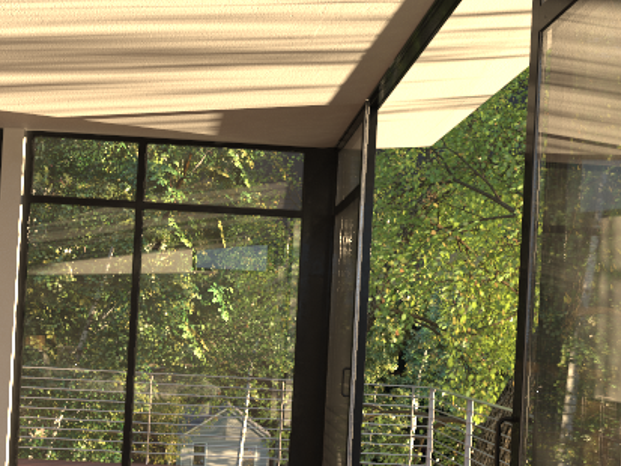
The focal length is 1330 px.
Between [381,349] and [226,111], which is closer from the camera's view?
[226,111]

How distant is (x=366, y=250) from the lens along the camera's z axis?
7575 mm

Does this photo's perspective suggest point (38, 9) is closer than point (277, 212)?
Yes

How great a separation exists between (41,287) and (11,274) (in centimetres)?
24

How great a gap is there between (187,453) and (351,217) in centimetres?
230

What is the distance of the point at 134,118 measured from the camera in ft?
23.7

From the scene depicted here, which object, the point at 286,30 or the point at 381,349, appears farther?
the point at 381,349

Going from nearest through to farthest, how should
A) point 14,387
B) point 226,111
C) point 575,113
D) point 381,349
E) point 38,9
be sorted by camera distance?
point 575,113, point 38,9, point 226,111, point 14,387, point 381,349

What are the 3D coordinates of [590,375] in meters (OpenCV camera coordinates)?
(0.59, 0.30, 2.78)

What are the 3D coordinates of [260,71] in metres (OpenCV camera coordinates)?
(-0.23, -0.75, 6.26)

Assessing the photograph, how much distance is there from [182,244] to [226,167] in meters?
0.62

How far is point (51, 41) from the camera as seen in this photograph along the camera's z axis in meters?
5.17

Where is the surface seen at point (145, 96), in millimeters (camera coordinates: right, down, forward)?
(-818, -671, 6615)

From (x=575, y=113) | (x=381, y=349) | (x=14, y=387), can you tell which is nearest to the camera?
(x=575, y=113)

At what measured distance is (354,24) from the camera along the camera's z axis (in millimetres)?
5452

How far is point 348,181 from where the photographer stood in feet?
27.4

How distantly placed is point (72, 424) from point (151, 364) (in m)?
0.68

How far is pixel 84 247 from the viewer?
9.26 meters

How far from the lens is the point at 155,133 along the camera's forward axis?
845 cm

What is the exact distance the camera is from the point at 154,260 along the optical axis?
9293 millimetres

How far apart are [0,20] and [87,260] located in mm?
4629

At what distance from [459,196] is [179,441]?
6393mm

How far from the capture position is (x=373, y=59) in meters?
6.26
